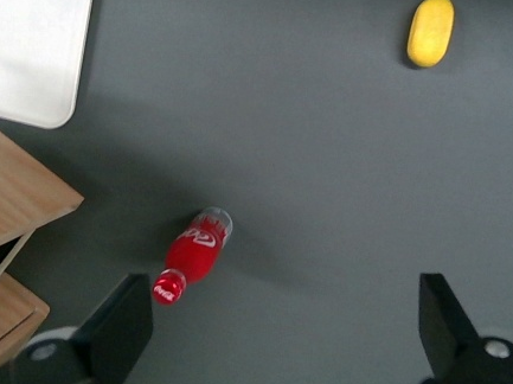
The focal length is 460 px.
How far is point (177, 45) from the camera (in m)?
0.594
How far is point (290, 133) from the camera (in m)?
0.605
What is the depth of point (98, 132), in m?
0.611
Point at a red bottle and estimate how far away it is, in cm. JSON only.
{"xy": [193, 253], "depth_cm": 49.7}
